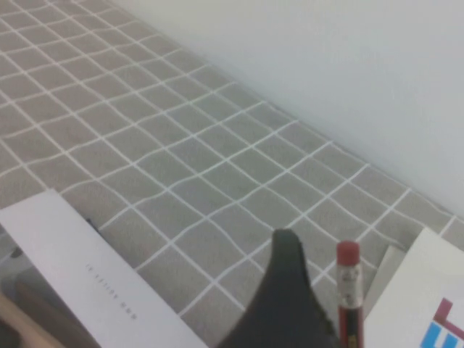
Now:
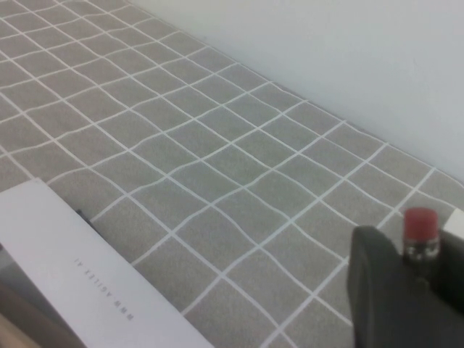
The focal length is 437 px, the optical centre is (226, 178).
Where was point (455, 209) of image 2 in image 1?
[424, 227]
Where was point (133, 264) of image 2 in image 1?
[136, 270]
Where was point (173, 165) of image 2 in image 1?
[173, 179]
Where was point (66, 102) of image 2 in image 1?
[76, 116]
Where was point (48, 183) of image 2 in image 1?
[61, 194]
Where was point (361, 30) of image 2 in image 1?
[348, 61]
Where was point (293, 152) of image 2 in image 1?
[283, 170]
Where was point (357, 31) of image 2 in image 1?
[345, 61]
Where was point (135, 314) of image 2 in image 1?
[137, 314]
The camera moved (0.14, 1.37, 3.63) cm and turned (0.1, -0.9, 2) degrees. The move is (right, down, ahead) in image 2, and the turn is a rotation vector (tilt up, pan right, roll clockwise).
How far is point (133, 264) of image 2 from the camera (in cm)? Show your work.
Match in image 1: (136, 270)
Lens distortion: small
Corrected for the turn = (136, 270) rotated by (-0.1, 0.9, -2) degrees = (146, 273)
Parallax in x = 146 - 133 = 13 px
Pixels from centre = 146 - 226 = -80 px
Depth = (focal length * move right - pixels from centre * move ahead) / parallax = (437 * 0.14 - (-80) * 3.63) / 13 = (61.18 - (-290.4)) / 13 = 351.58 / 13 = 27.0 cm
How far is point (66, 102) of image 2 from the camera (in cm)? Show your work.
Match in image 1: (76, 116)
Lens distortion: small
Corrected for the turn = (76, 116) rotated by (-0.1, 0.9, -2) degrees = (82, 122)
Parallax in y = 122 - 102 = 20 px
Pixels from centre = 122 - 178 = -56 px
Depth = (focal length * move down - pixels from centre * move ahead) / parallax = (437 * 1.37 - (-56) * 3.63) / 20 = (598.69 - (-203.28)) / 20 = 801.97 / 20 = 40.1 cm
